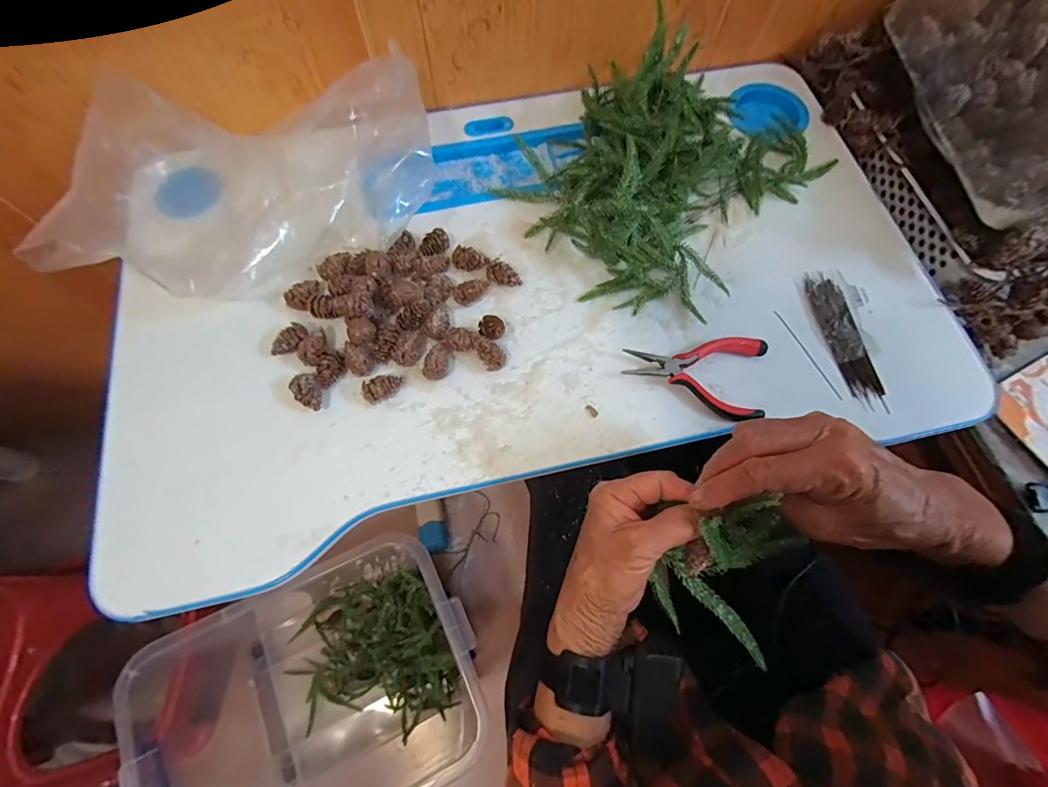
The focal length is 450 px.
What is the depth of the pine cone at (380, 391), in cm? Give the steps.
Opposite edges: (362, 395), (403, 378)
Physical span across the view ≈ 3.9 cm
Span in pixels = √((403 − 362)² + (395 − 378)²) = 44 px
Depth = focal length × physical span ÷ span in pixels = 450 × 3.9 ÷ 44 = 39.9 cm
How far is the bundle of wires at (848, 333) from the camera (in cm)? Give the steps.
Opposite edges: (816, 272), (870, 403)
Physical span across the view ≈ 13.5 cm
Span in pixels = √((870 − 816)² + (403 − 272)²) = 142 px
Depth = focal length × physical span ÷ span in pixels = 450 × 13.5 ÷ 142 = 42.8 cm
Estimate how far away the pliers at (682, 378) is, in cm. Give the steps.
Opposite edges: (623, 349), (761, 356)
Physical span across the view ≈ 12.6 cm
Span in pixels = √((761 − 623)² + (356 − 349)²) = 138 px
Depth = focal length × physical span ÷ span in pixels = 450 × 12.6 ÷ 138 = 41.1 cm
